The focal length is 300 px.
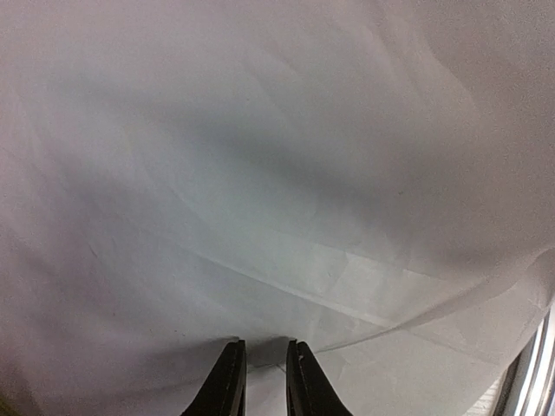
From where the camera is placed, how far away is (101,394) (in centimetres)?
9.1

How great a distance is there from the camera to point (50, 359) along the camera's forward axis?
89 millimetres

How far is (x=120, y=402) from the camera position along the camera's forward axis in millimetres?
93
